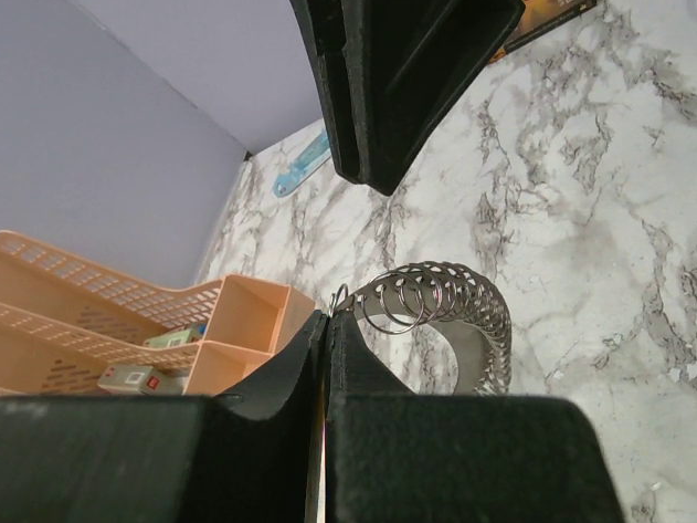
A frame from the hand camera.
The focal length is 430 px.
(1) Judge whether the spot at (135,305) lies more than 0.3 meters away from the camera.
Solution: Yes
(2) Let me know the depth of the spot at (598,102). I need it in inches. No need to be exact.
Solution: ~16 inches
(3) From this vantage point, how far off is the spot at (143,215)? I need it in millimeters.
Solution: ~716 millimeters
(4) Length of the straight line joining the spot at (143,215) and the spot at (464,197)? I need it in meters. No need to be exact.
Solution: ~0.53 meters
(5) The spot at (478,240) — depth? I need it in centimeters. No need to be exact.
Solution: ~41 centimeters
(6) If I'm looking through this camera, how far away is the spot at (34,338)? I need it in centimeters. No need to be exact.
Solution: ~55 centimeters
